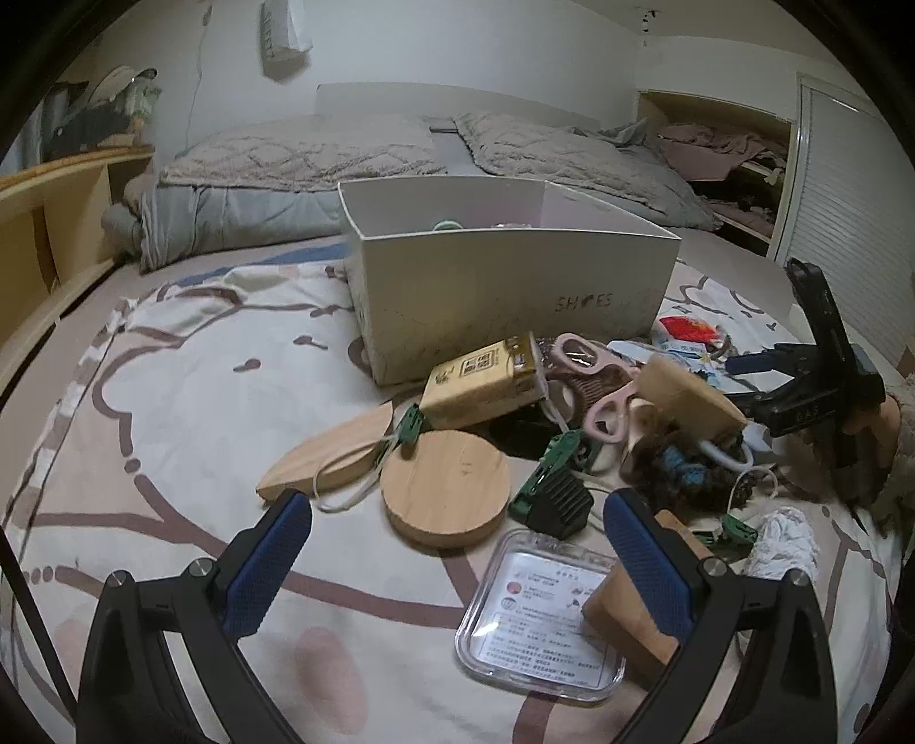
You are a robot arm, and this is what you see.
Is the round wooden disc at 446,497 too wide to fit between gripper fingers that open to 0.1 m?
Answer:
nope
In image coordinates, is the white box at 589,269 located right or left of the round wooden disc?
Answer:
right
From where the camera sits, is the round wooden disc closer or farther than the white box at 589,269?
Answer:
closer
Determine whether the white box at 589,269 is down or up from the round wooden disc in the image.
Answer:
up
